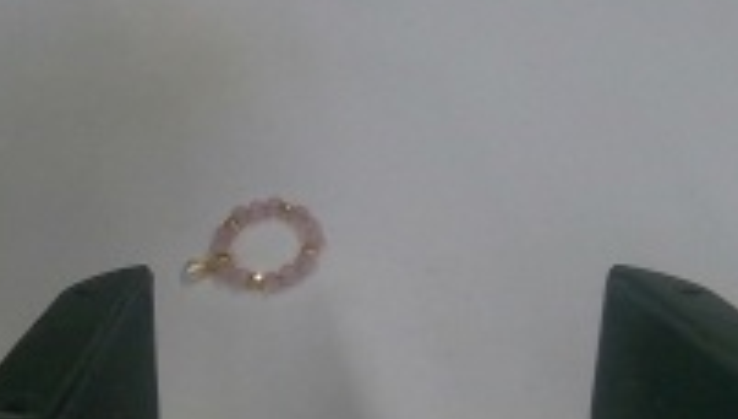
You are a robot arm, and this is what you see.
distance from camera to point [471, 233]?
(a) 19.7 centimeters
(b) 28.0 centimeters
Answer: (a)
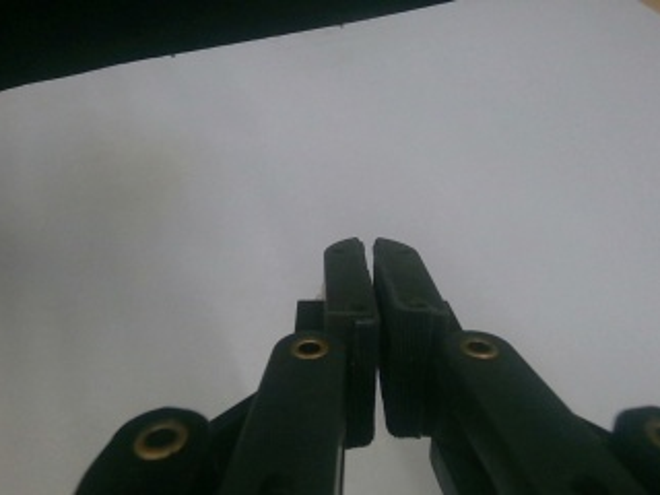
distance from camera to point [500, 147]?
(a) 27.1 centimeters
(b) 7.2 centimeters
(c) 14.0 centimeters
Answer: (a)
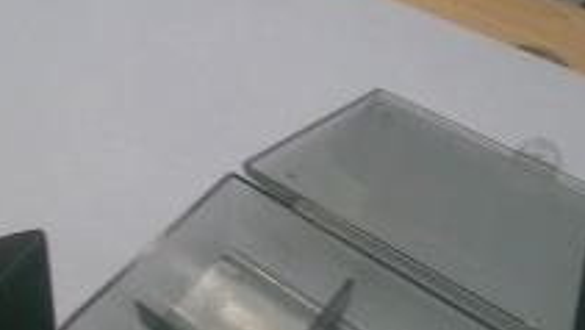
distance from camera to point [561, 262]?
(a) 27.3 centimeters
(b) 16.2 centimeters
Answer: (a)
